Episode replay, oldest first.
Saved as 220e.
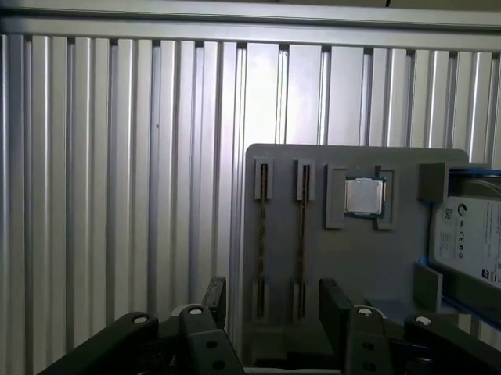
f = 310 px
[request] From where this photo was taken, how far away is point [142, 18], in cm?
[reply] Around 28.7 cm
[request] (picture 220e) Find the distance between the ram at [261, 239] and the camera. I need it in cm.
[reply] Around 28.3 cm
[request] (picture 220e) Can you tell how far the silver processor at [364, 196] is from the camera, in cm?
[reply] Around 27.6 cm
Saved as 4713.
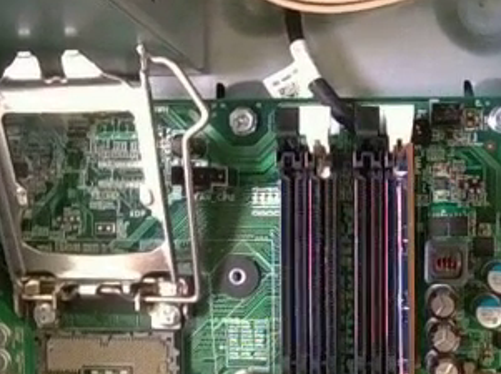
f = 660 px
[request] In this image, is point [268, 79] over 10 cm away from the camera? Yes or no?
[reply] Yes
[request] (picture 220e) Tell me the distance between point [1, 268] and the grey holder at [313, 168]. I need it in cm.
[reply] Around 31.0 cm
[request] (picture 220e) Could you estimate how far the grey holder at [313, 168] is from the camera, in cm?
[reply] Around 26.9 cm
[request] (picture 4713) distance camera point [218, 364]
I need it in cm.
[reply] Around 18.8 cm
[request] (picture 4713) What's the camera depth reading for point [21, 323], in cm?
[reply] Around 20.0 cm
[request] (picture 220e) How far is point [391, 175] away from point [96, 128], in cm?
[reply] Around 27.4 cm
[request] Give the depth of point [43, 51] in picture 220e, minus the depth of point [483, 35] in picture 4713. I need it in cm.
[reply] 9.9 cm
